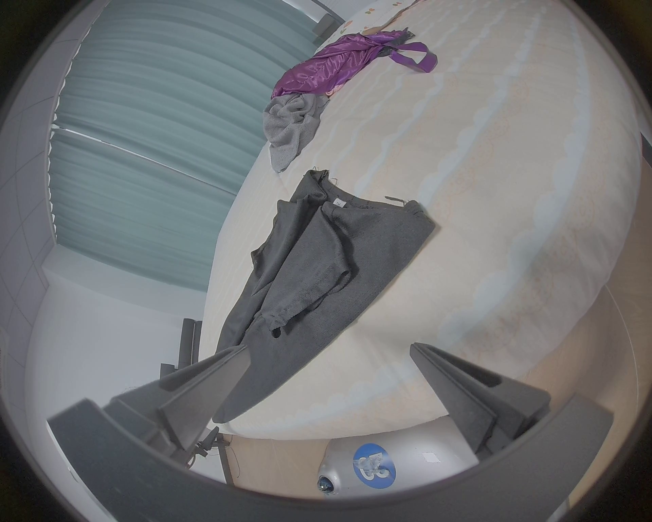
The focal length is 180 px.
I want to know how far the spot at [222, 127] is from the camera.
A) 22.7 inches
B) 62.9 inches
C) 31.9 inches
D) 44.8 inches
D)
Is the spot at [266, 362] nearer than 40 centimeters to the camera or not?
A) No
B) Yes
B)
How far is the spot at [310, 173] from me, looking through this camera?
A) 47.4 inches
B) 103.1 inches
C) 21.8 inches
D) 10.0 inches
D)
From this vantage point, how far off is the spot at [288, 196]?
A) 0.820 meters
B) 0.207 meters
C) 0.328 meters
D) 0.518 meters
C)
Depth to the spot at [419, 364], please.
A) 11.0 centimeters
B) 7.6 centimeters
B)
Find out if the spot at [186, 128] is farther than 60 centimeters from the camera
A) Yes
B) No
A)
